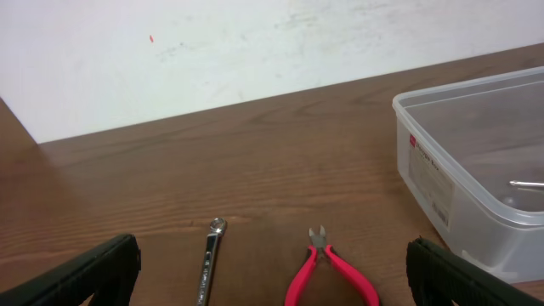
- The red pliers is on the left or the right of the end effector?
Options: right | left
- right
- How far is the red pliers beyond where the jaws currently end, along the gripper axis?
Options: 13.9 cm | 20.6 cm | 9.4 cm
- 13.9 cm
